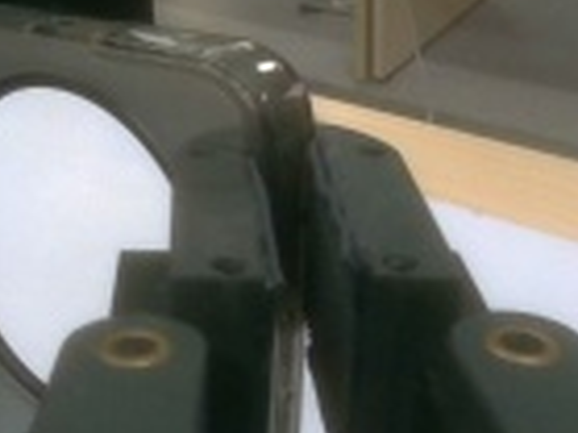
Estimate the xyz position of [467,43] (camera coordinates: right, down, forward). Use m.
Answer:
(0.398, -0.392, 2.066)

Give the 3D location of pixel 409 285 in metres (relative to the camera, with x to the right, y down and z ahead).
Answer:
(0.010, 0.005, 0.076)

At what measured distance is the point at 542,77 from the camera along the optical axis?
6.304 feet

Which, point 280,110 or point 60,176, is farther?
point 60,176

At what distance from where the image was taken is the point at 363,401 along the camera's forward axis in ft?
0.260

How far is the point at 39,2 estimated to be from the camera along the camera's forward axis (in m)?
1.570

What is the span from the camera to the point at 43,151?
1.575ft

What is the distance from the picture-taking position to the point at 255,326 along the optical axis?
7.7 cm

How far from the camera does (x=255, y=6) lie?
90.03 inches

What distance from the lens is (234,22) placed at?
7.265 ft

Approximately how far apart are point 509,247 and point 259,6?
1.966 meters

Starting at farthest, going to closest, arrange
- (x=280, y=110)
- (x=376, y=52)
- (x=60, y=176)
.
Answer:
(x=376, y=52) → (x=60, y=176) → (x=280, y=110)

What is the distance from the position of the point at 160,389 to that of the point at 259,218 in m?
0.027

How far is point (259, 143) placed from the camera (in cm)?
11.0

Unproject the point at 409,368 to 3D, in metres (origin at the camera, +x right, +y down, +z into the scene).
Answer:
(0.010, 0.012, 0.078)

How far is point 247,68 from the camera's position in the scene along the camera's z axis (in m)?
0.112

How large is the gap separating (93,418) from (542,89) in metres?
1.910

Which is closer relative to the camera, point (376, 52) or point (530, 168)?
point (530, 168)

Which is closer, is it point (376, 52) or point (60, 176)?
point (60, 176)

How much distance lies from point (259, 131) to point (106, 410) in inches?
2.13

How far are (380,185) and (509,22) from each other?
2.146 m

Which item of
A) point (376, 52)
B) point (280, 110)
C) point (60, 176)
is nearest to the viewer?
point (280, 110)

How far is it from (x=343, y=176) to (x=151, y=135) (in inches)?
1.49
